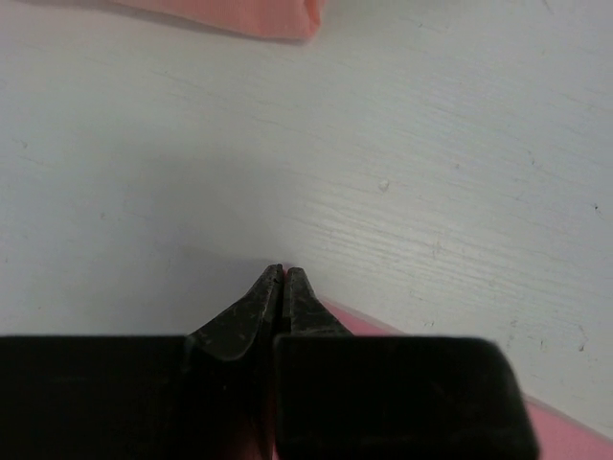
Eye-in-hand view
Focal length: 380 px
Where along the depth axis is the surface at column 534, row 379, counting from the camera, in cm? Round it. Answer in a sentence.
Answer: From the lens, the surface at column 534, row 379 is about 16 cm away.
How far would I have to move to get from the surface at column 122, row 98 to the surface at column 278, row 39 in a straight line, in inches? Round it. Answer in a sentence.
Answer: The straight-line distance between the surface at column 122, row 98 and the surface at column 278, row 39 is 3 in.
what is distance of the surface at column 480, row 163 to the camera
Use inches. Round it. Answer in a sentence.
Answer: The z-distance from the camera to the surface at column 480, row 163 is 6 in.
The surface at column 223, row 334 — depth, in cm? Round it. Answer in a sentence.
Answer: Measured from the camera, the surface at column 223, row 334 is 8 cm away.
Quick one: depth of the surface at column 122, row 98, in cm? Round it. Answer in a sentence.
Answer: The depth of the surface at column 122, row 98 is 15 cm.
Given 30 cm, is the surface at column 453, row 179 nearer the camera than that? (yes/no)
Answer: Yes
